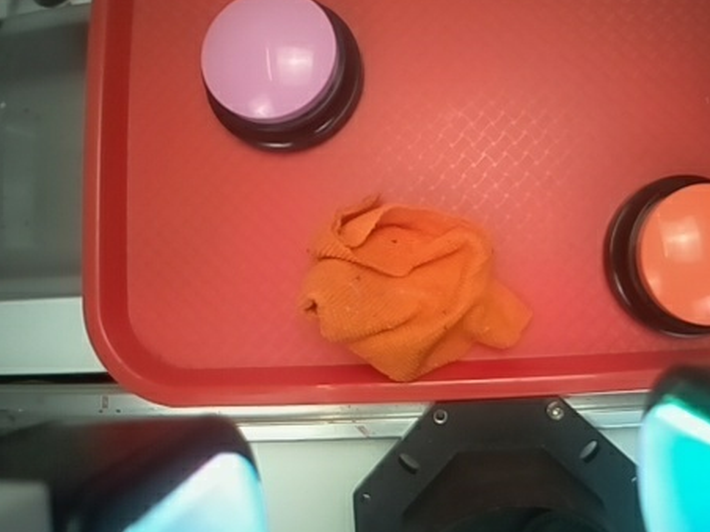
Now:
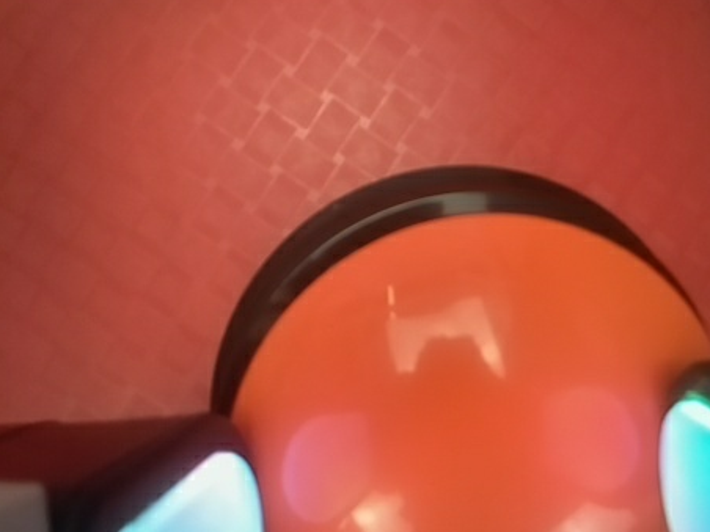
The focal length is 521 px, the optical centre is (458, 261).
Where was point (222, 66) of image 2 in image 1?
[619, 133]
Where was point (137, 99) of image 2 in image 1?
[592, 139]
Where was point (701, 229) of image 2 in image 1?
out of view
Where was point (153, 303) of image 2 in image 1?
[587, 203]
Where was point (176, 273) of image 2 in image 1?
[596, 195]
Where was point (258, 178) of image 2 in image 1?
[625, 170]
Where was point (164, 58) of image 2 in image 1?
[601, 128]
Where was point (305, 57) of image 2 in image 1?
[645, 134]
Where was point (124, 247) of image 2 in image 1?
[581, 184]
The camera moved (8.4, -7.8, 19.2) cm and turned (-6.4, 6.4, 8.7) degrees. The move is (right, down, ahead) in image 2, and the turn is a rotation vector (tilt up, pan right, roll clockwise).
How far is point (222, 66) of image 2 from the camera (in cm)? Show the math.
Same point in image 1: (619, 133)
Lens distortion: small
Corrected for the turn = (619, 133) rotated by (6.4, -6.4, -8.7) degrees = (536, 55)
Parallax in x = 536 - 222 = 314 px
Pixels from centre = 536 - 458 = 78 px
Depth = (focal length * move right - pixels from centre * move ahead) / parallax = (521 * 8.4 - 78 * 19.2) / 314 = (4376.4 - 1497.6) / 314 = 2878.8 / 314 = 9.2 cm
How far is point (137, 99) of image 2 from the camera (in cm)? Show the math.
Same point in image 1: (592, 139)
Lens distortion: too large to triangulate
Depth ~ 8.7 cm
